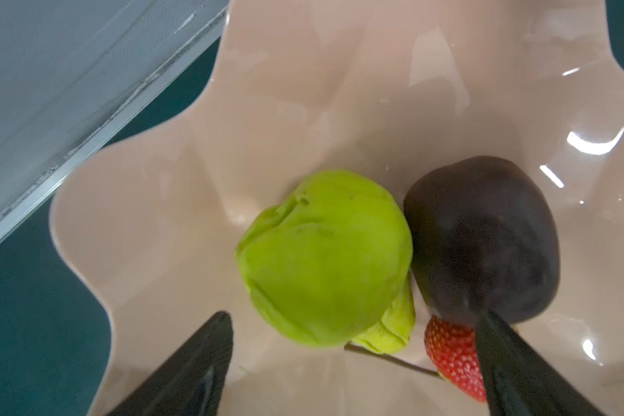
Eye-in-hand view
If an outpainting tool extended the scene outward past the wrinkled green toy lime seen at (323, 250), away from the red strawberry seen at (449, 340), which border would grow, left or right? Format: JSON
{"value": "left"}
Would a gripper entering from the left border of the photo reach the dark brown round fruit seen at (478, 214) sooner than one entering from the right border? Format: JSON
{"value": "no"}
If the dark brown round fruit seen at (478, 214) and the wrinkled green toy lime were accidentally swapped, on which side of the wrinkled green toy lime would the dark brown round fruit seen at (478, 214) then be, right or left? Format: JSON
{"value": "left"}
If the red strawberry seen at (449, 340) were pushed to the right in the image, would it end up nearer the photo's centre? Format: JSON
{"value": "no"}
